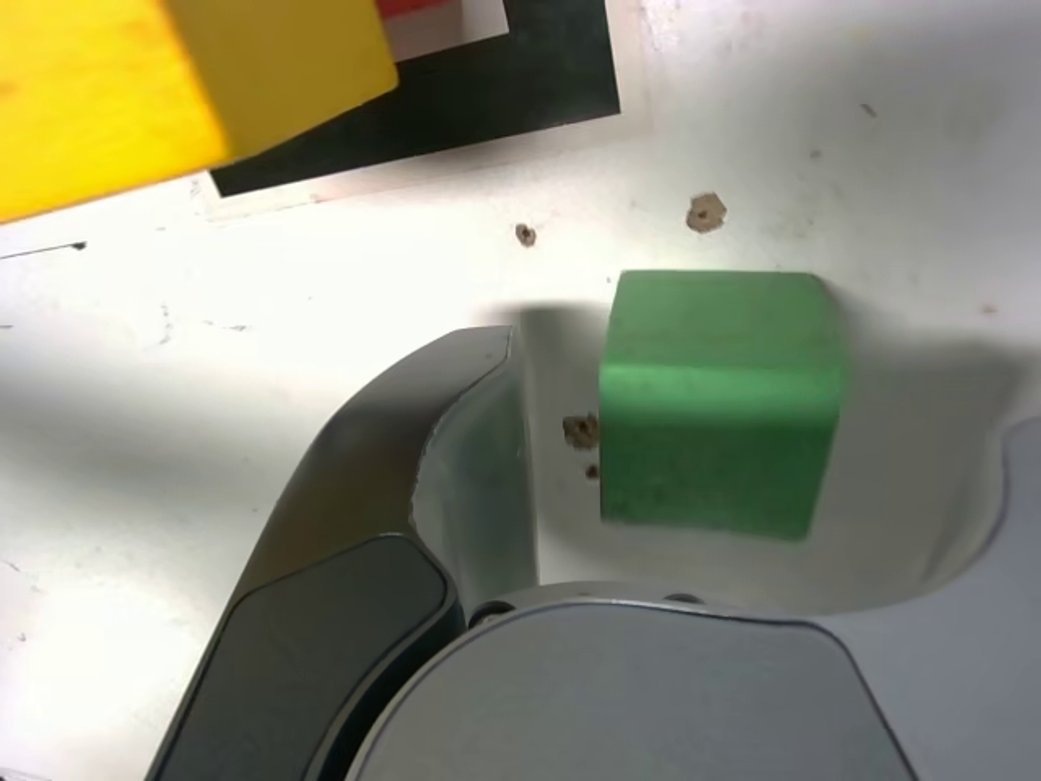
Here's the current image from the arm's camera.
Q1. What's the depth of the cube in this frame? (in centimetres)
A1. 10.7 cm

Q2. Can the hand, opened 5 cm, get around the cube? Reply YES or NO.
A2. YES

